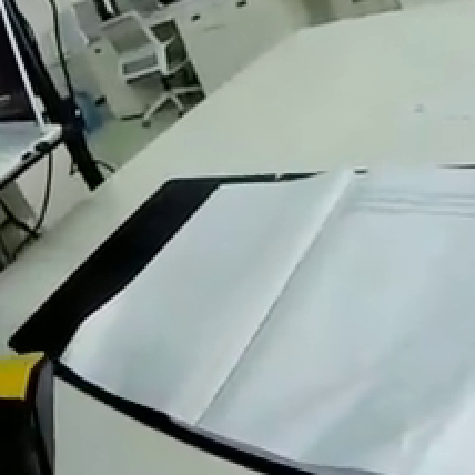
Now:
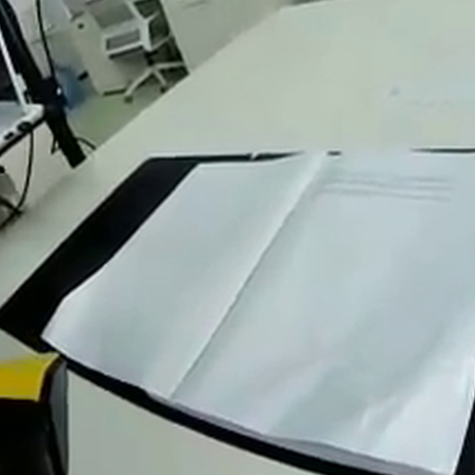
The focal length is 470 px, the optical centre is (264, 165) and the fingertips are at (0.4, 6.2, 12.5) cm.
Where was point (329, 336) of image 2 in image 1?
[364, 357]
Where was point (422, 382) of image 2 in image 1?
[463, 401]
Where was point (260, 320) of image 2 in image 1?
[290, 343]
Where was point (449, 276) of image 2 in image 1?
out of view
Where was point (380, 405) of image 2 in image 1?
[421, 426]
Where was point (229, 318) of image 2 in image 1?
[257, 341]
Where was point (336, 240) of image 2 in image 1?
[366, 259]
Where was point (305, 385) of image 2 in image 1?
[339, 409]
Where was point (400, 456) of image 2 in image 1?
out of view
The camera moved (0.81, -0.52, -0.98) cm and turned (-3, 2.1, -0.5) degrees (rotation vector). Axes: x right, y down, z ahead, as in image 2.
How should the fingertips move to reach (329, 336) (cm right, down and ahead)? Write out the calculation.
Same point in image 1: (364, 357)
Lens distortion: too large to triangulate
Depth ≈ 29.1 cm
Right of the camera ≈ 4.3 cm
Down from the camera ≈ 11.2 cm
Offset = (right, down, depth) - fingertips = (4.3, 11.2, 29.1) - (0.4, 6.2, 12.5) = (3.9, 5.0, 16.6) cm
If I closed now, would that point be between the fingertips? no
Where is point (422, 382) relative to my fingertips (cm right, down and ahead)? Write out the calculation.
Same point in image 1: (463, 401)
Lens distortion: too large to triangulate
Depth ≈ 23.3 cm
Right of the camera ≈ 8.9 cm
Down from the camera ≈ 12.2 cm
Offset = (right, down, depth) - fingertips = (8.9, 12.2, 23.3) - (0.4, 6.2, 12.5) = (8.5, 6.0, 10.8) cm
If I closed now, would that point be between the fingertips? no
